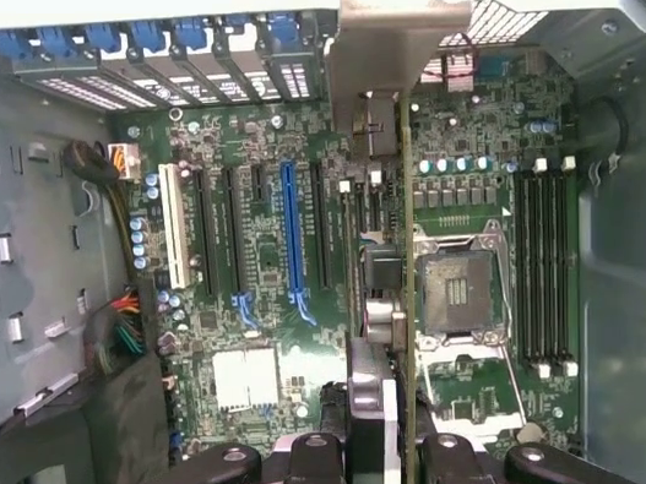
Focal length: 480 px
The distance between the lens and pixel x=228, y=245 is 0.346 metres.
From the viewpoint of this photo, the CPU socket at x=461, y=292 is 0.344 metres away.
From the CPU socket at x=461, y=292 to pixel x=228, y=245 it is 0.170 metres.
